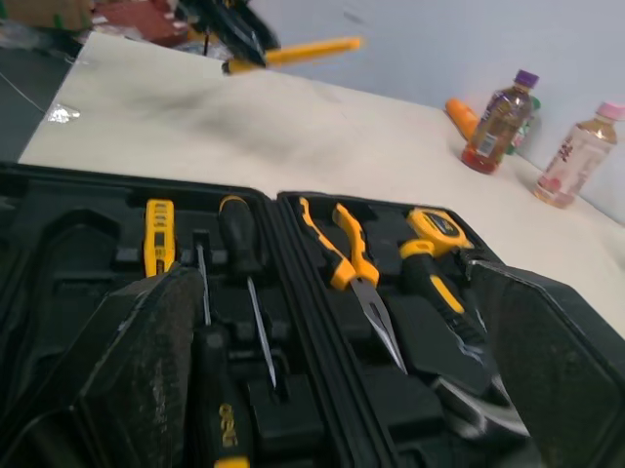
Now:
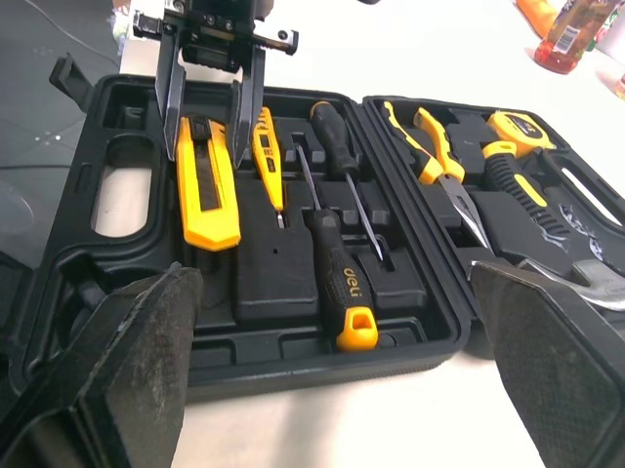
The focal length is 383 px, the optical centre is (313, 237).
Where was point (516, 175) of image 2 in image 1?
[432, 278]
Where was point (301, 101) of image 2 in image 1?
[210, 195]
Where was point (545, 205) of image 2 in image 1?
[462, 310]
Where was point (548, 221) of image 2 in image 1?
[465, 329]
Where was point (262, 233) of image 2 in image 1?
hidden
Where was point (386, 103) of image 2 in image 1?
[301, 200]
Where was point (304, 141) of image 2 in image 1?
[206, 241]
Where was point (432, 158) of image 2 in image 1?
[344, 259]
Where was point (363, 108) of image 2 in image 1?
[277, 205]
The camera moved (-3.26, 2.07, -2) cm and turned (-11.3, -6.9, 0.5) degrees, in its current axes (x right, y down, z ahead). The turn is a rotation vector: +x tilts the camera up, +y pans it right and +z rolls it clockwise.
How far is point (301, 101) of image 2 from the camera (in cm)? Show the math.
Same point in image 1: (210, 195)
Lens distortion: small
Corrected for the turn = (210, 195) rotated by (11.3, 6.9, -0.5) degrees = (254, 119)
Parallax in x = 254 - 301 = -47 px
Pixels from centre = 254 - 313 = -59 px
Depth = (focal length * move right - pixels from centre * move ahead) / parallax = (383 * (-3.26) - (-59) * (-2)) / (-47) = (-1248.58 - 118) / (-47) = -1366.58 / (-47) = 29.1 cm
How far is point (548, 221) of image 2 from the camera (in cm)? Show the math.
Same point in image 1: (465, 329)
Lens distortion: small
Corrected for the turn = (465, 329) rotated by (11.3, 6.9, -0.5) degrees = (517, 253)
Parallax in y = 253 - 221 = 32 px
Pixels from centre = 253 - 237 = 16 px
Depth = (focal length * move down - pixels from centre * move ahead) / parallax = (383 * 2.07 - 16 * (-2)) / 32 = (792.81 - (-32)) / 32 = 824.81 / 32 = 25.8 cm
